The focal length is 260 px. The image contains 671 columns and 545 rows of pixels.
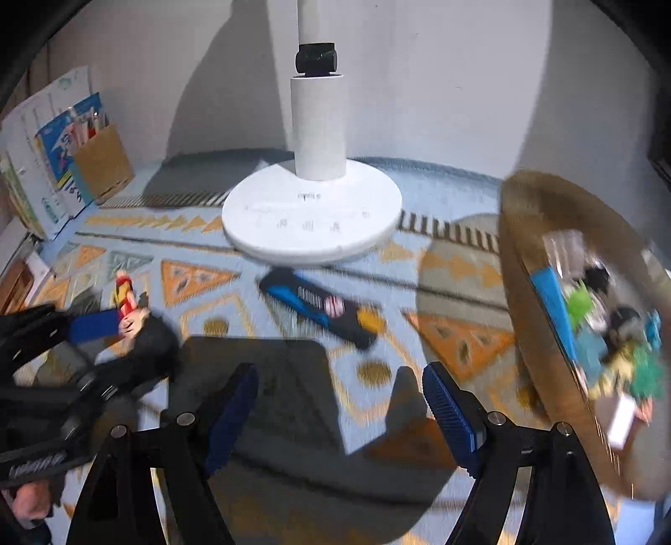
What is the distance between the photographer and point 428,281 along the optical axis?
171mm

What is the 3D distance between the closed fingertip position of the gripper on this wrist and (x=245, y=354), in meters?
0.055

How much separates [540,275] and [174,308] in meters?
0.261

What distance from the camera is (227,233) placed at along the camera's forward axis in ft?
0.622

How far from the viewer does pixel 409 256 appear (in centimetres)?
18.5

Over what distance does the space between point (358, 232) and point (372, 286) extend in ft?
0.128

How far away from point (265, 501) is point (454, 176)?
1.061ft

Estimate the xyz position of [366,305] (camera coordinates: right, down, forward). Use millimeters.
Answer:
(17, 5, 159)

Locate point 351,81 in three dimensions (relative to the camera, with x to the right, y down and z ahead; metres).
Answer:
(0.013, -0.220, 0.195)

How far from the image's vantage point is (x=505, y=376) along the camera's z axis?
127mm

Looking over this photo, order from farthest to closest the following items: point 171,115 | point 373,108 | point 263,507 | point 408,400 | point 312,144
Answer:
1. point 171,115
2. point 373,108
3. point 312,144
4. point 408,400
5. point 263,507

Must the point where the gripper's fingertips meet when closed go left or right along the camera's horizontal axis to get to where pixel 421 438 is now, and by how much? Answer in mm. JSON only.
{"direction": "right", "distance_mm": 40}

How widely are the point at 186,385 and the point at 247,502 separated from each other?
74 millimetres

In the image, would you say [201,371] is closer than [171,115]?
Yes

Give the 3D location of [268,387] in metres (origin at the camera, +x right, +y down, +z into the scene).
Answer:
(-0.037, 0.048, 0.127)

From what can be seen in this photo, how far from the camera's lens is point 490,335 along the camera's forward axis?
0.474 feet

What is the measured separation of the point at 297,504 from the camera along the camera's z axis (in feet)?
0.298

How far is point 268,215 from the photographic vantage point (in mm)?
190

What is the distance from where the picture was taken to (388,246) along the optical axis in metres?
0.192

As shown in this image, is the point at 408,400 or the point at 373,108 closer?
the point at 408,400

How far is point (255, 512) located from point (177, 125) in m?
0.450

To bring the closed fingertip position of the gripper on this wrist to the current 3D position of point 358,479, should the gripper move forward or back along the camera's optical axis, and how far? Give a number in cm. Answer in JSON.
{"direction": "back", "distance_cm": 3.0}

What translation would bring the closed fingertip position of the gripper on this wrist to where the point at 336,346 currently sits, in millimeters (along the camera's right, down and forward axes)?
(-2, -9, 13)

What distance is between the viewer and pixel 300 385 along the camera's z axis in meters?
0.129

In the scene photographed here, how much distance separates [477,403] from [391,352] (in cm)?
6.7

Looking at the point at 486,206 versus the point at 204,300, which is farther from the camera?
the point at 486,206

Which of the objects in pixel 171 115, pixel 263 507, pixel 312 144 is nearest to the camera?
pixel 263 507
